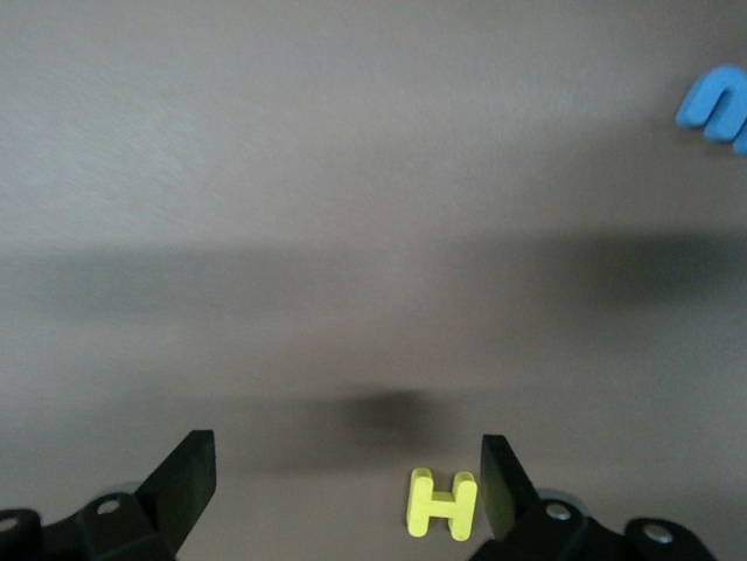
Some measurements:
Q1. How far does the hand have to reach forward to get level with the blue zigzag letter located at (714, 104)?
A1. It's 2.3 cm.

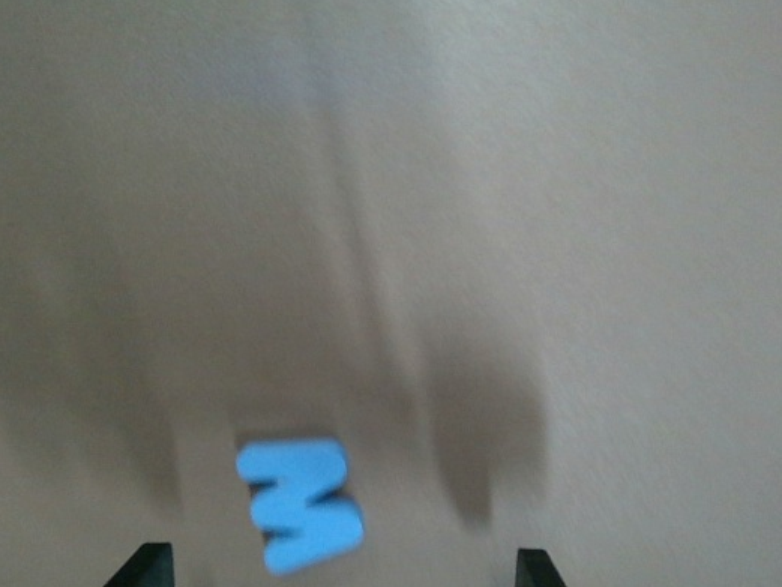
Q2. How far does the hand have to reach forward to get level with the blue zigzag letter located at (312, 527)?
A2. It's 0.7 cm.

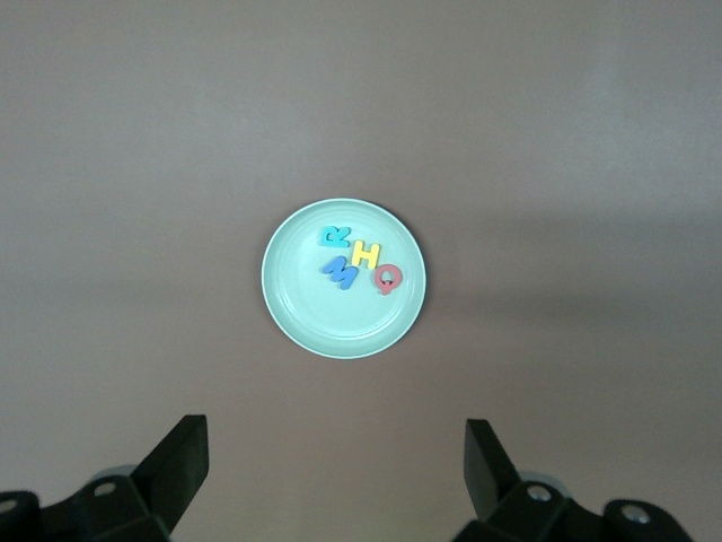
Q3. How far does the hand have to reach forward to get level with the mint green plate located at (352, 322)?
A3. It's 39.5 cm.

